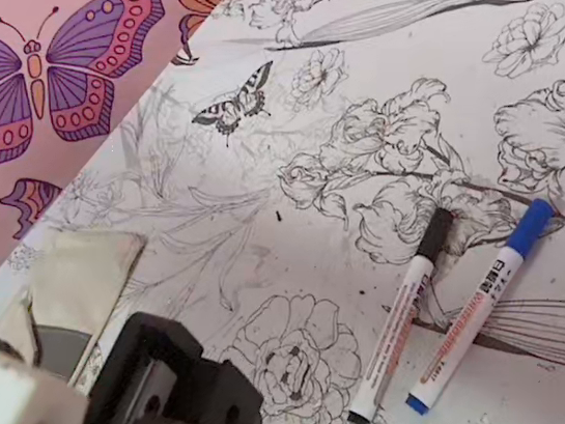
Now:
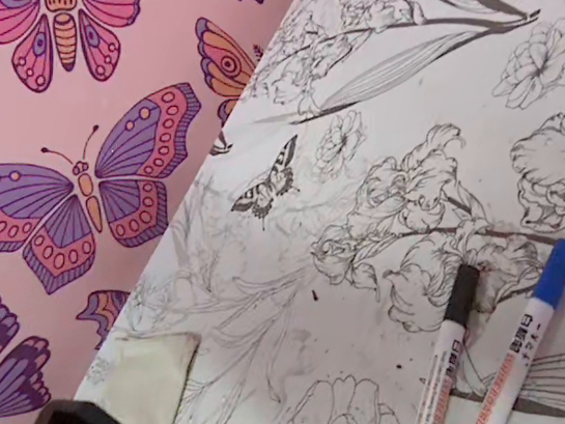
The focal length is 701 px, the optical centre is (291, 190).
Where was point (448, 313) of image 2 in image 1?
[419, 250]
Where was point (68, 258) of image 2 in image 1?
[3, 138]
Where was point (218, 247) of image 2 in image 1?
[173, 155]
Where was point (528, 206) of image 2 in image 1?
[506, 167]
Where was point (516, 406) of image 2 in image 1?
[477, 340]
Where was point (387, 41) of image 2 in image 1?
out of view
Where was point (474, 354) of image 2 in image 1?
[439, 290]
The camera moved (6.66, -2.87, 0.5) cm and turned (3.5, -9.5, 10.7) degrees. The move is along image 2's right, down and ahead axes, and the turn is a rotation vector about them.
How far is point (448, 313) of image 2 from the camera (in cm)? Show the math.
Same point in image 1: (419, 250)
Lens distortion: small, but non-square pixels can throw off triangulation
Depth ~ 41.0 cm
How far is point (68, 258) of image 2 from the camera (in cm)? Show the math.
Same point in image 1: (3, 138)
Lens distortion: small
Without the rotation = (3, 138) rotated by (-3.5, 9.5, -10.7) degrees = (130, 223)
Shift in x = 130 - 68 = 62 px
Pixels from centre = 130 - 291 = -161 px
Depth = (focal length * move right - pixels from centre * move ahead) / shift = (701 * 6.66 - (-161) * 0.5) / 62 = (4668.66 - (-80.5)) / 62 = 4749.16 / 62 = 76.6 cm
